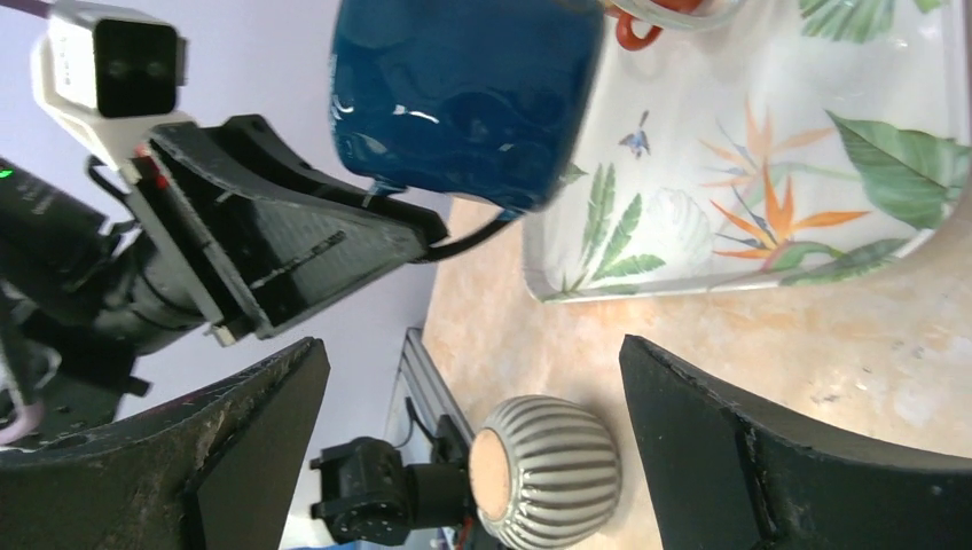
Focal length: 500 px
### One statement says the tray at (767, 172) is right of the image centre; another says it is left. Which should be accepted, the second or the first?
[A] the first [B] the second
[A] the first

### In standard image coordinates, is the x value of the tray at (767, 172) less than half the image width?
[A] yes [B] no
[B] no

